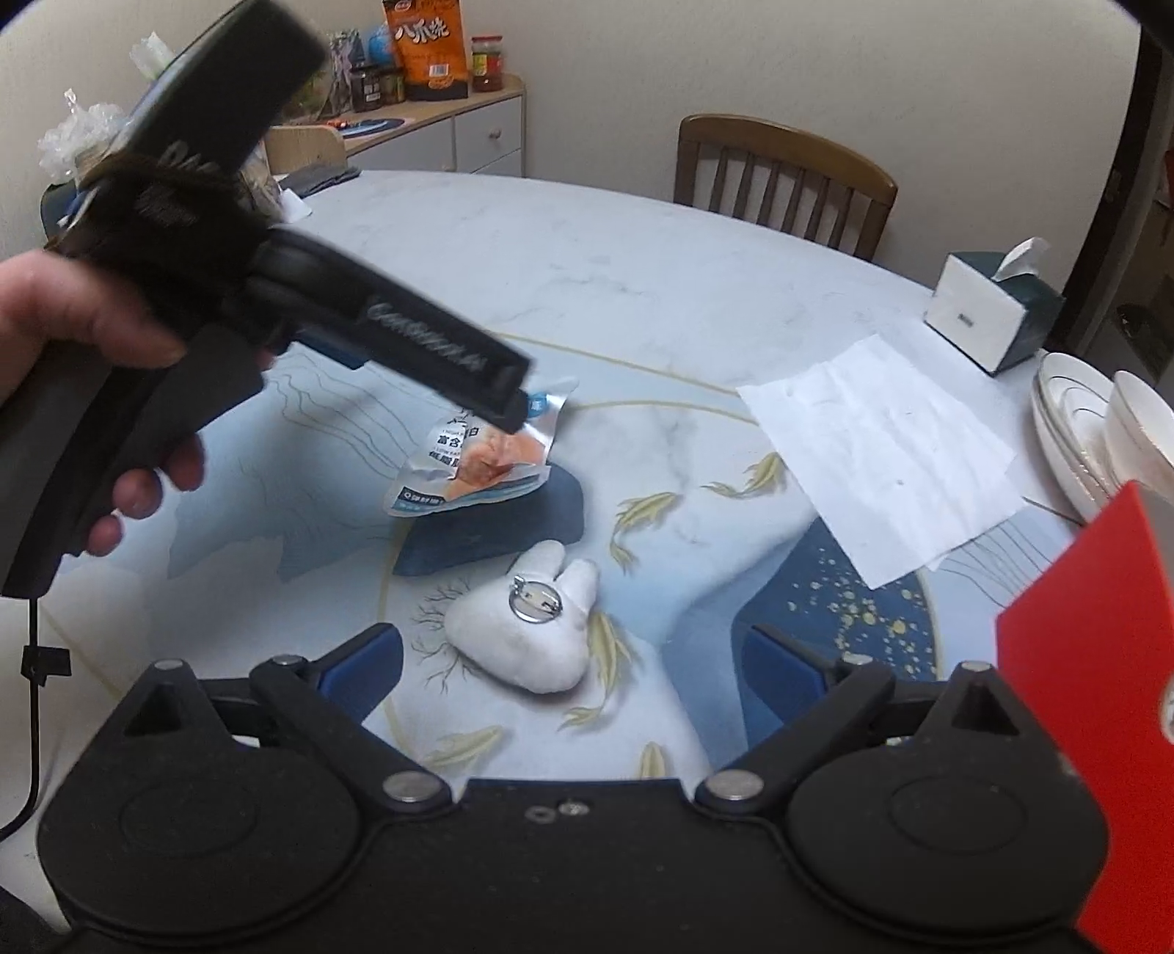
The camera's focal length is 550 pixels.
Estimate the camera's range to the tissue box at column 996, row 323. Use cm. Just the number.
33.0
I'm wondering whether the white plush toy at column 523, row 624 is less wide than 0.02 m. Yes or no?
no
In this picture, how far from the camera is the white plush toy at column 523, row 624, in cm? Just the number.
18.0
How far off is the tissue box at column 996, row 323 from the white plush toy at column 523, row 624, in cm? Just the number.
43.3
